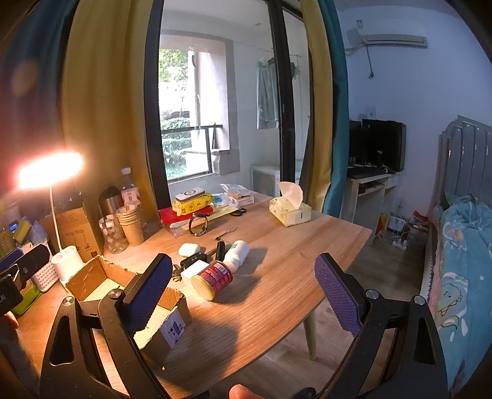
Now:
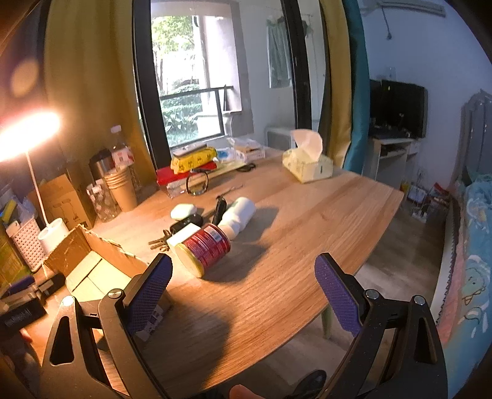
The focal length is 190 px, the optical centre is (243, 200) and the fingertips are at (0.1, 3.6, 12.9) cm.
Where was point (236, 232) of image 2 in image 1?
[236, 267]
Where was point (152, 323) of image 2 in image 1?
[177, 333]
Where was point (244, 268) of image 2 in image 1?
[243, 293]
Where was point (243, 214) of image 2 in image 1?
[241, 253]
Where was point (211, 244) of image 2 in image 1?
[219, 276]
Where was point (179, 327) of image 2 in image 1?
[197, 337]
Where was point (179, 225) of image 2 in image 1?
[188, 261]
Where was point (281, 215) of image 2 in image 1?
[268, 254]
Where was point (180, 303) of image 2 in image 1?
[197, 319]
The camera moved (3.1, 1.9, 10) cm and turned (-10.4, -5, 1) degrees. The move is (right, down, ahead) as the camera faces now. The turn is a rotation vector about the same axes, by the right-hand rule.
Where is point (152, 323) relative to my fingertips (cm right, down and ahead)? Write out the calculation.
In image 1: (177, 333)
Lens distortion: too large to triangulate
Depth by eye ≈ 17.6 cm
Right of the camera ≈ -11.0 cm
Down from the camera ≈ 14.9 cm
Offset = (right, down, depth) − fingertips = (-11.0, 14.9, 17.6) − (0.1, 3.6, 12.9) = (-11.1, 11.3, 4.7) cm
Between the fingers? no
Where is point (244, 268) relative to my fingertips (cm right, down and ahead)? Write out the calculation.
In image 1: (243, 293)
Lens distortion: small
Without the rotation = (243, 293) rotated by (10.4, 5, -1) degrees = (260, 253)
Disparity in x = 260 − 244 = 16 px
Pixels from centre = 260 − 243 = 17 px
Depth = (focal length × move right − pixels from centre × move ahead) / disparity = (190 × 3.1 − 17 × 10) / 16 = (589 − 170) / 16 = 419 / 16 = 26.2 cm
Right of the camera ≈ 0.2 cm
Down from the camera ≈ 9.7 cm
Offset = (right, down, depth) − fingertips = (0.2, 9.7, 26.2) − (0.1, 3.6, 12.9) = (0.1, 6.1, 13.3) cm
Between the fingers? no
